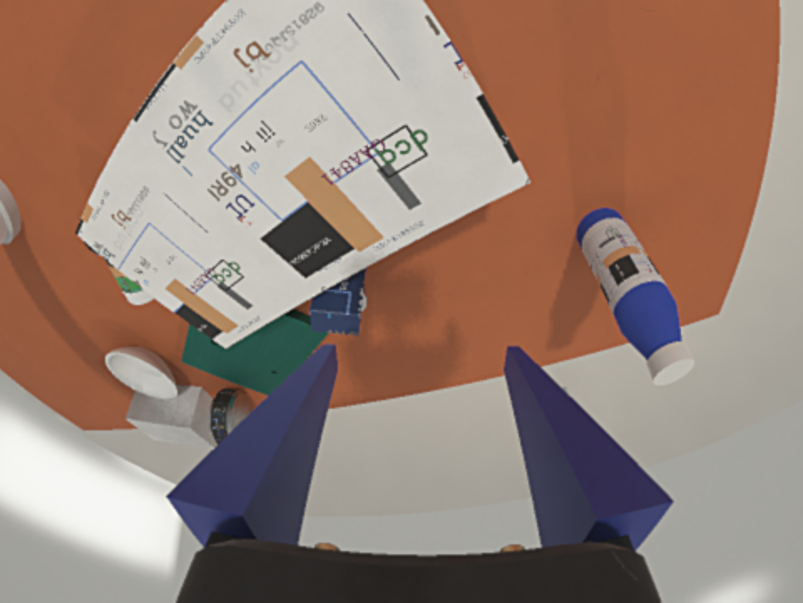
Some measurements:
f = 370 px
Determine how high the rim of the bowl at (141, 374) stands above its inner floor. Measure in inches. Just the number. 1
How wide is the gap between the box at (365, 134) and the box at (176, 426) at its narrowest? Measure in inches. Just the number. 11
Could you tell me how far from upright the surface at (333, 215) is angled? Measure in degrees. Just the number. 90
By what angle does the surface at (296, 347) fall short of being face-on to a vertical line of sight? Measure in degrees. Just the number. 0
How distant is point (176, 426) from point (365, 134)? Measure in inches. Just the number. 19
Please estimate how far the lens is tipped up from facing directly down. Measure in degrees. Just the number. 47
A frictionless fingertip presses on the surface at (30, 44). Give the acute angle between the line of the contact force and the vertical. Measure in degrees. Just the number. 0
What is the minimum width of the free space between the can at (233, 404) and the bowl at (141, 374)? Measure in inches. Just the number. 2
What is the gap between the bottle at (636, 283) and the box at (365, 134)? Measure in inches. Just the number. 4
